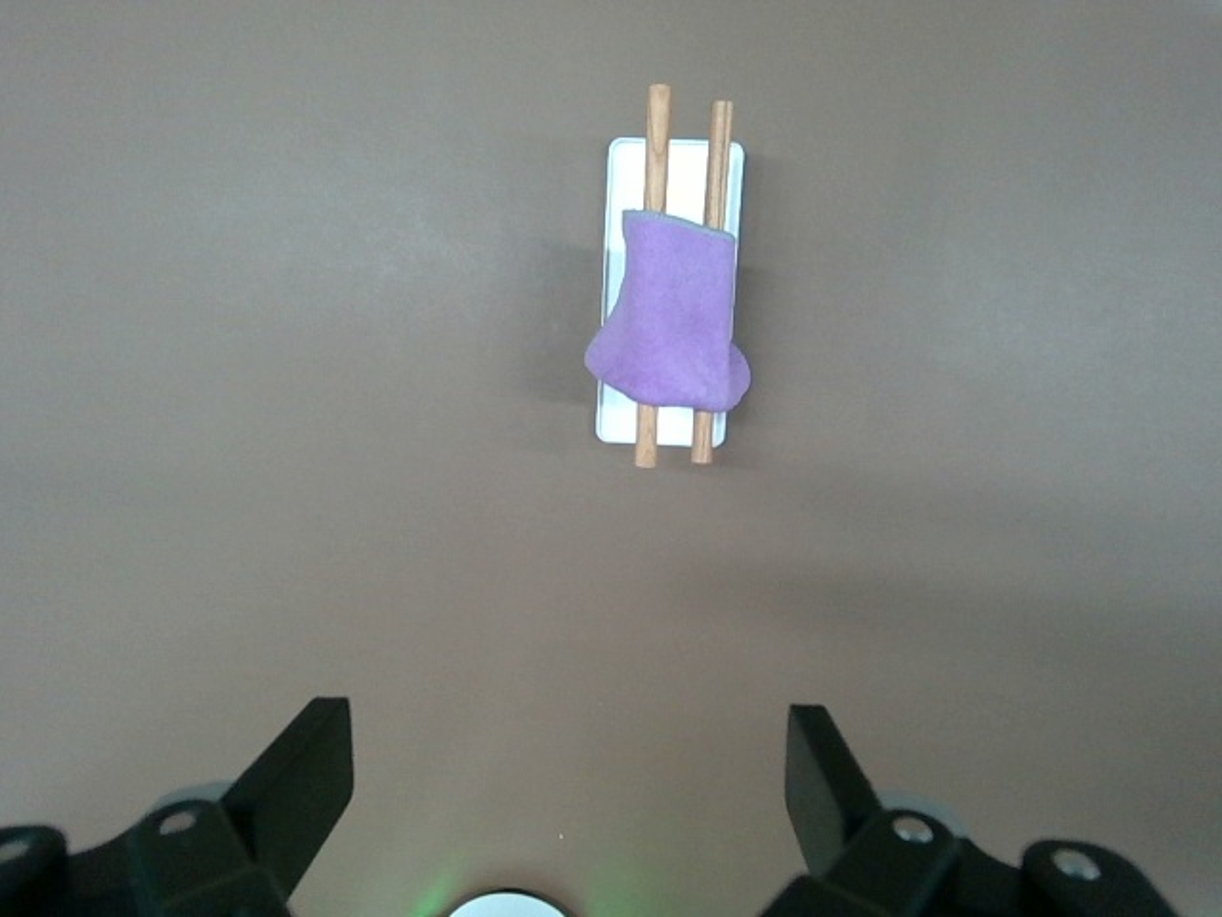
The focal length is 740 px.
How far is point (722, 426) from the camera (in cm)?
61.4
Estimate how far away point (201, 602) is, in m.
0.66
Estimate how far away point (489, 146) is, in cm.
59.1
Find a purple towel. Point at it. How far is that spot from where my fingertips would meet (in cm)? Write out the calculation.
Where the fingertips would meet: pixel (570, 746), depth ≈ 16.4 cm
Purple towel: pixel (663, 348), depth ≈ 48.1 cm
Forward = object depth - fingertip depth = 48.1 - 16.4 = 31.7 cm
Right of the fingertips ≈ 4.0 cm
Down from the fingertips ≈ -13.9 cm
Distance = √(forward² + right² + down²) = √(31.7² + 4.0² + (-13.9)²) = 34.8 cm
